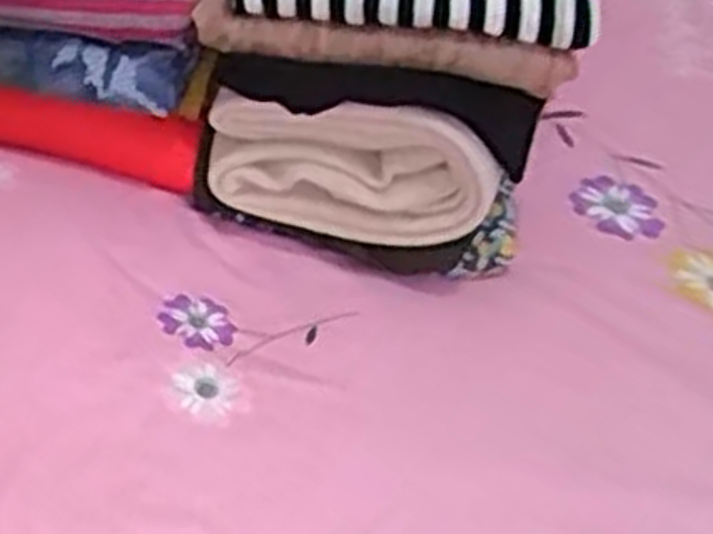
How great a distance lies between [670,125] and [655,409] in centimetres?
38.1

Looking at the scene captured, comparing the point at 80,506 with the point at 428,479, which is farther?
the point at 428,479

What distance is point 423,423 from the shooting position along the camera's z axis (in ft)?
2.25

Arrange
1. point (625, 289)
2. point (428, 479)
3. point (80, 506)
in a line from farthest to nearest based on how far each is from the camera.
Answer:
point (625, 289) → point (428, 479) → point (80, 506)

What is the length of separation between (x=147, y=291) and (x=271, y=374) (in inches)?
3.60

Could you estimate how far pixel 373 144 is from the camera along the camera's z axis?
71.4 cm

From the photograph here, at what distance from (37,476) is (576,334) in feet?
1.12

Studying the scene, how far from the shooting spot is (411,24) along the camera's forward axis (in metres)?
0.68

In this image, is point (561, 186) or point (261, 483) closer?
point (261, 483)

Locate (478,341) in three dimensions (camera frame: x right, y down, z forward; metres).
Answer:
(0.073, 0.045, 0.739)

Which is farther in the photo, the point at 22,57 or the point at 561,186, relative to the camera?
the point at 561,186

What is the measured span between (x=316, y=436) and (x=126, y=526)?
0.12 metres

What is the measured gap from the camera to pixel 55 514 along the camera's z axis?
58.9 cm

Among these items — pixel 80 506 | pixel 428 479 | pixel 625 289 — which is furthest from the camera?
pixel 625 289

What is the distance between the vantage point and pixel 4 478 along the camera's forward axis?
1.942ft

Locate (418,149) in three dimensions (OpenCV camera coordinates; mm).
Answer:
(36, -70, 708)

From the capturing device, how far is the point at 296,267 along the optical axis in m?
0.76

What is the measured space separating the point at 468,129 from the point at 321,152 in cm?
8.8

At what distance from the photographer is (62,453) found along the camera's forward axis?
0.61 meters

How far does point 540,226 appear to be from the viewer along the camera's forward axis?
0.82 m

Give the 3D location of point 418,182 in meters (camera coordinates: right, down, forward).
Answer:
(0.036, -0.051, 0.718)

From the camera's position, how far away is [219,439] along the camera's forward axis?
654mm

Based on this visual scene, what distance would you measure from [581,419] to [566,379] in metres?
0.03
